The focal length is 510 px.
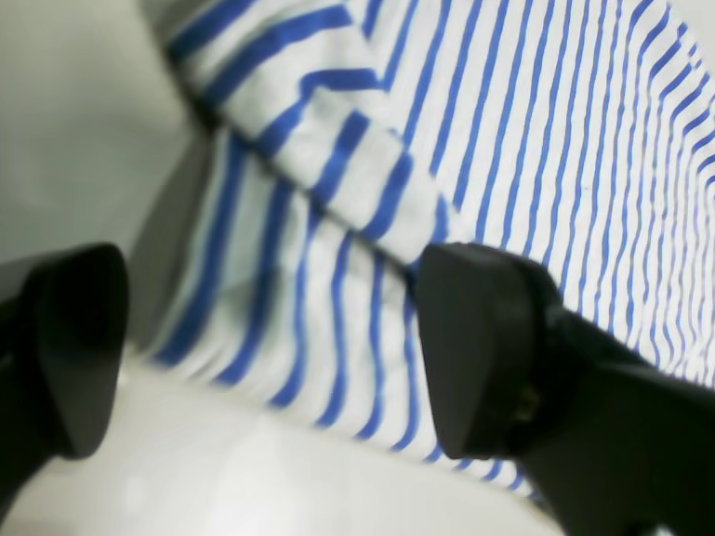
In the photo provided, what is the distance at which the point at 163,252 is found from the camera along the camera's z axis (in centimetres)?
11.5

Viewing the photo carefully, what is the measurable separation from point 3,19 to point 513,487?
0.702 ft

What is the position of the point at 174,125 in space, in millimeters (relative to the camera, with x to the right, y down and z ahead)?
(-45, -35, 120)

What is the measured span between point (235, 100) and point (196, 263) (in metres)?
0.043

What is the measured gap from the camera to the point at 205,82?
0.124 meters

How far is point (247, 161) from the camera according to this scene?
13.2 centimetres

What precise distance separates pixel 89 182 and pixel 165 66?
36 millimetres

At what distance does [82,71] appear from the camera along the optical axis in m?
0.105

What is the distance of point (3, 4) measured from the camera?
0.313ft

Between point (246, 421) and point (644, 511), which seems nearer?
point (644, 511)

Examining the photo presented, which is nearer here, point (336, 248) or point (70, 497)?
point (70, 497)

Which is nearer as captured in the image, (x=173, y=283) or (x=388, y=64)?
(x=173, y=283)

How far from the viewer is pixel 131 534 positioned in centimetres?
10.3

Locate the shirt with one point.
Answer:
(513, 132)

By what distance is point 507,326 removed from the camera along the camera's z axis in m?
0.078

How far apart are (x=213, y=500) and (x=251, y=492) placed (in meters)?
0.011

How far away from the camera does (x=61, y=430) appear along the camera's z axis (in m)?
0.073

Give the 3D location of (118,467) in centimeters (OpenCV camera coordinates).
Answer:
(-5.2, 4.4, 10.3)
